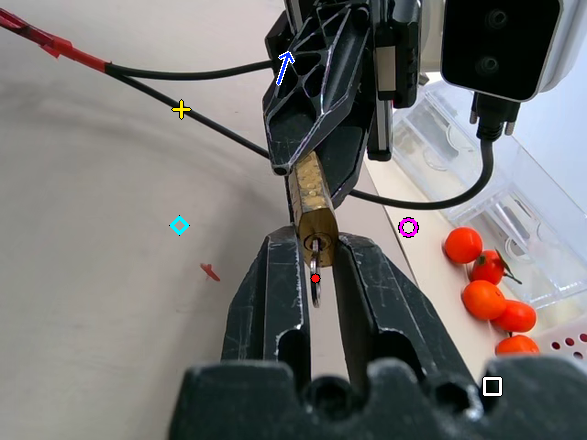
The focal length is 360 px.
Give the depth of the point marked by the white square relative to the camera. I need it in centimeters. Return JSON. {"value_cm": 5.1}
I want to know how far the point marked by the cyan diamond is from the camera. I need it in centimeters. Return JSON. {"value_cm": 23.3}
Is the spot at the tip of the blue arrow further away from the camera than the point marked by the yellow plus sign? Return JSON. {"value": false}
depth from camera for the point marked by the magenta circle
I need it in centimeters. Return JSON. {"value_cm": 42.8}
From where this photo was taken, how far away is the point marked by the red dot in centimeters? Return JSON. {"value_cm": 9.0}
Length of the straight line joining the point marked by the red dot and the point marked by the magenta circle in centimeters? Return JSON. {"value_cm": 36.2}
